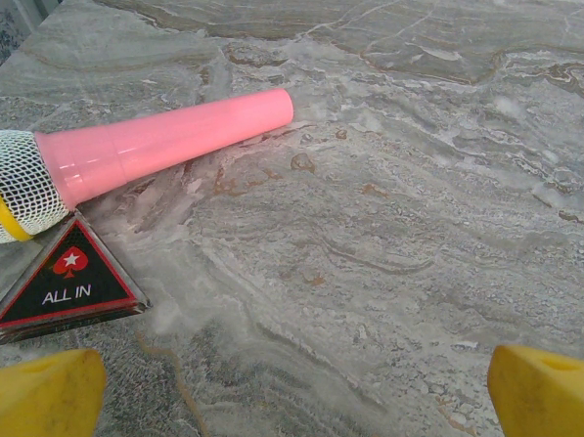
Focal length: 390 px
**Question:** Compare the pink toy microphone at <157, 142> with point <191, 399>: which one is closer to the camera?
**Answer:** Point <191, 399>

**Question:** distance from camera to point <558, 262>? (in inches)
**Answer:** 6.9in

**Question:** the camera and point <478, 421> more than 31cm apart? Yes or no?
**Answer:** No

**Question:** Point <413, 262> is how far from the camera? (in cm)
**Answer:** 17.7cm

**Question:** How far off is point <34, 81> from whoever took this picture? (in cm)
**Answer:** 27.9cm

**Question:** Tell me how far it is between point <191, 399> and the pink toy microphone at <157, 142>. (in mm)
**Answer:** 122mm

